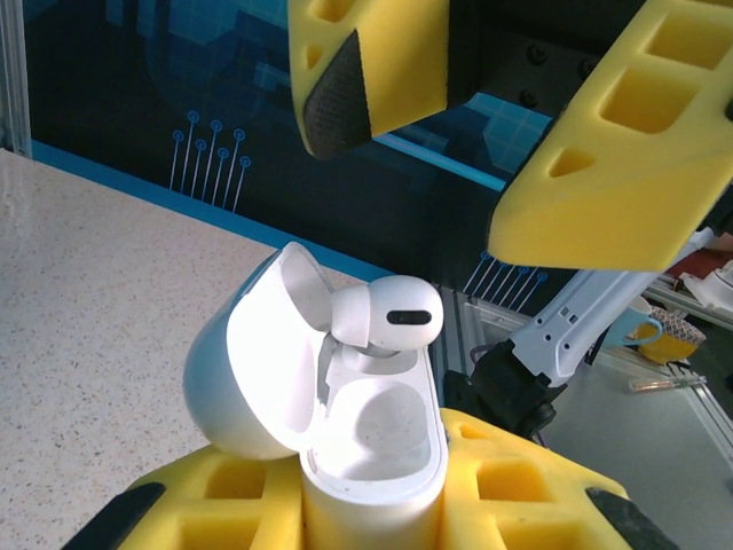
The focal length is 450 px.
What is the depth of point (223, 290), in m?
0.594
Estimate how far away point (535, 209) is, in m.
0.071
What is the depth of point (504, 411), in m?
0.454
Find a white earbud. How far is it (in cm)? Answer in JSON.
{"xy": [393, 314], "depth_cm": 8.3}
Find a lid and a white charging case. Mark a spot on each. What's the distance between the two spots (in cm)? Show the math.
Lid: pixel (250, 386), depth ~ 5.7 cm
White charging case: pixel (273, 390), depth ~ 6.1 cm
Offset across the image ~ 0.3 cm
Depth offset = 6.1 - 5.7 = 0.4 cm
Distance = sqrt(offset across the image**2 + depth offset**2) = sqrt(0.3**2 + 0.4**2) = 0.5 cm
